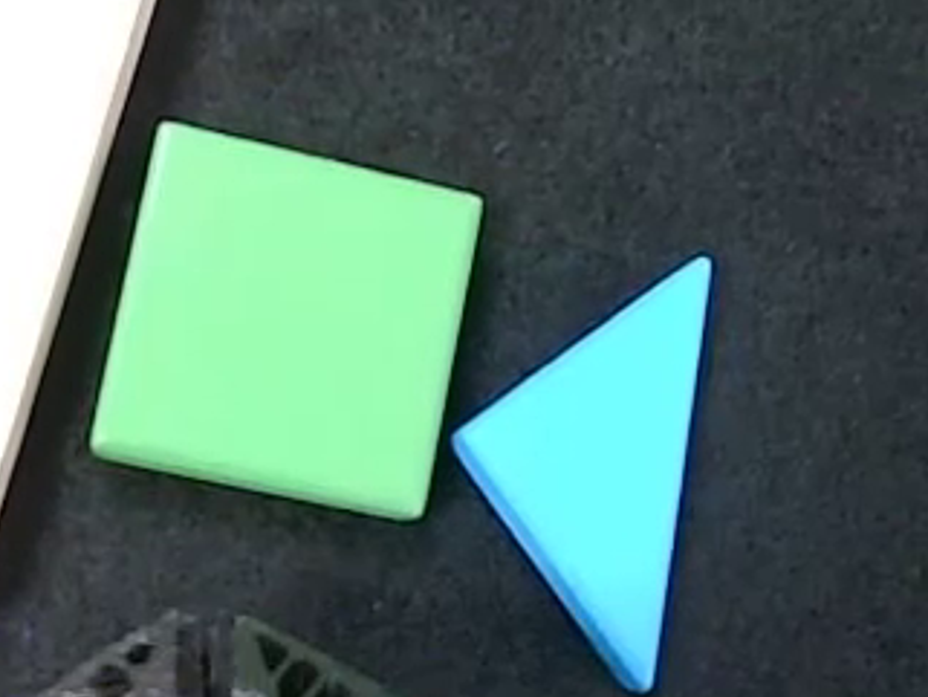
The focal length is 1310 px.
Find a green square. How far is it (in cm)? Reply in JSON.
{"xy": [299, 284], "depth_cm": 14.3}
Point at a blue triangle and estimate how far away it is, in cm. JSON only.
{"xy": [573, 458], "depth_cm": 14.6}
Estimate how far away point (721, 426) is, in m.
0.16
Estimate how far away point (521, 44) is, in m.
0.16
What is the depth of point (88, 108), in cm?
14.6
